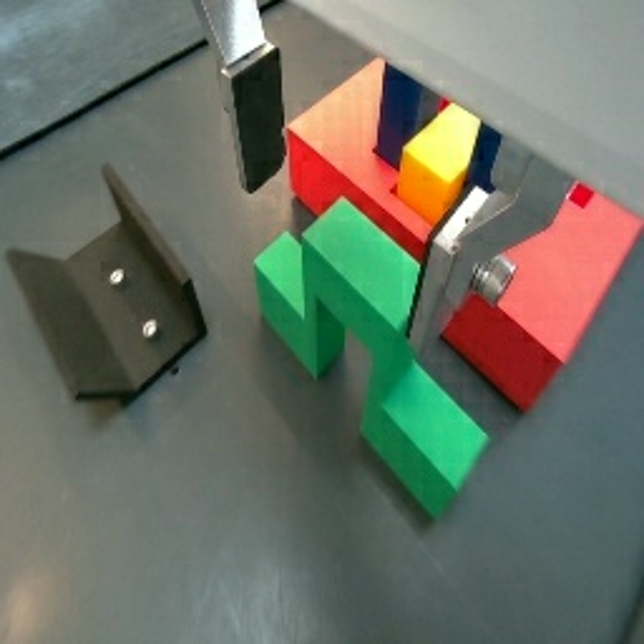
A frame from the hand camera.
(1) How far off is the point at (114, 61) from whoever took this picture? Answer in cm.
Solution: 42.0 centimetres.
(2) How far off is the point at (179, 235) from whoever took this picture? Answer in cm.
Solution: 33.3 centimetres.
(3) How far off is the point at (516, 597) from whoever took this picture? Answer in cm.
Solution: 21.3 centimetres.
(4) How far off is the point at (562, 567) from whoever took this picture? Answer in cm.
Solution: 21.9 centimetres.
